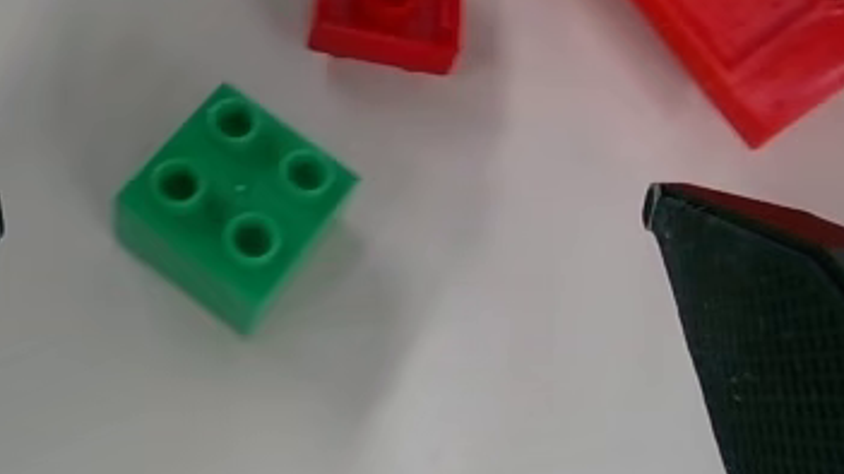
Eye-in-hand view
Across, is the green square block @ (227,212) bigger than 2 centimeters?
Yes
